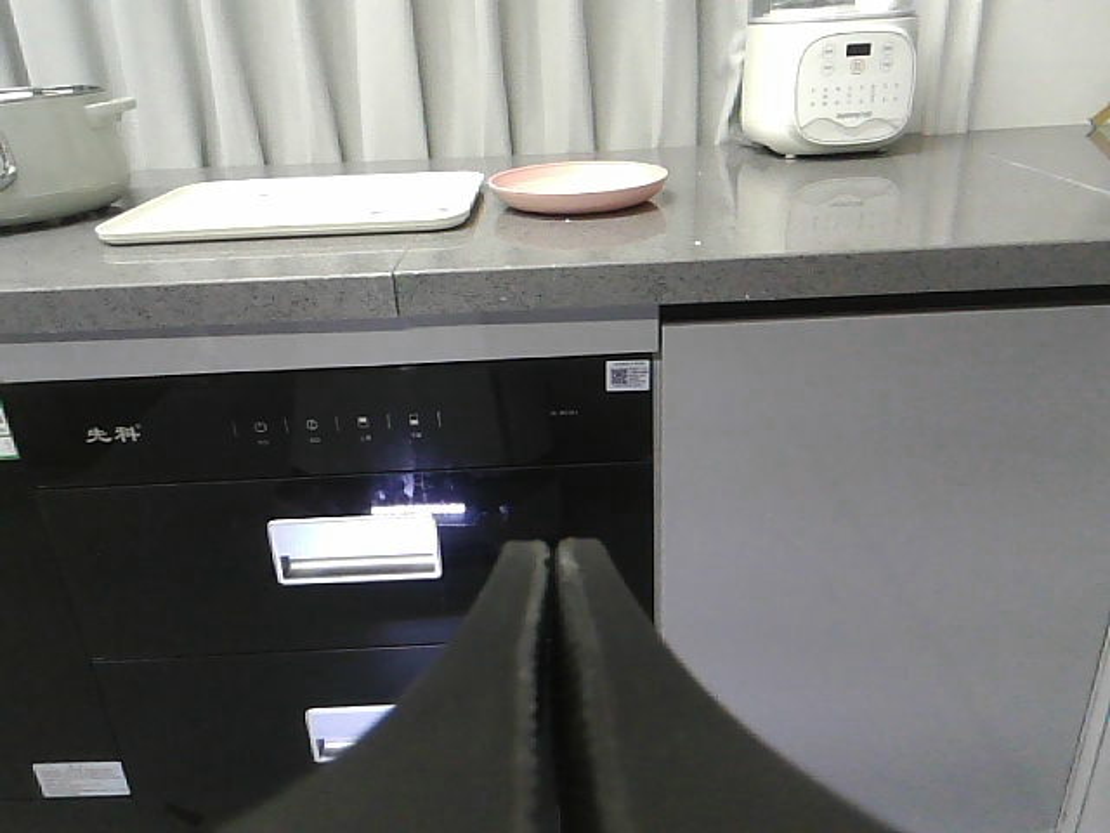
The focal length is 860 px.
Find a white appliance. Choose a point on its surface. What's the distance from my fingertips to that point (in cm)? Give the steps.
Where the fingertips would meet: at (554, 606), depth: about 12.0 cm
White appliance: at (829, 65), depth: about 106.8 cm
Forward = object depth - fingertip depth = 106.8 - 12.0 = 94.8 cm
Right of the fingertips: about 34.0 cm
Down from the fingertips: about -43.3 cm
Straight-line distance = sqrt(forward^2 + right^2 + down^2) = sqrt(94.8^2 + 34.0^2 + (-43.3)^2) = 109.6 cm
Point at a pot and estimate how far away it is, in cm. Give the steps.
Position in the image: (63, 160)
Opposite edges: (67, 87), (67, 214)
Apparent span = 214 - 87 = 127 px
Actual span: about 13.6 cm
Distance = focal length * actual span / apparent span = 860 * 13.6 / 127 = 92.1 cm
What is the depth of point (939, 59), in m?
1.253
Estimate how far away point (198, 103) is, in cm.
132.2
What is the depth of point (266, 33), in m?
1.275
